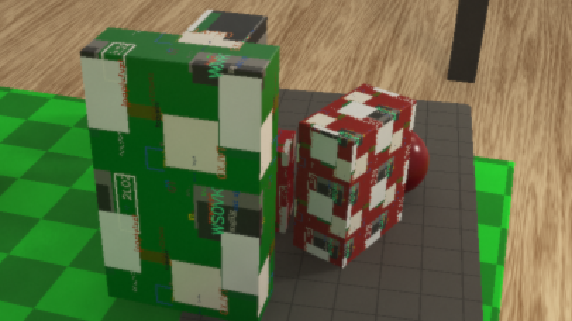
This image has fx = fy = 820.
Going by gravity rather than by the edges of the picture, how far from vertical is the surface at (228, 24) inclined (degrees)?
90
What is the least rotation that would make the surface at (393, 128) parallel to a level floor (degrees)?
90
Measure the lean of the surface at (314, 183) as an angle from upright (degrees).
0
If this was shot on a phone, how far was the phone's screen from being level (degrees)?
60
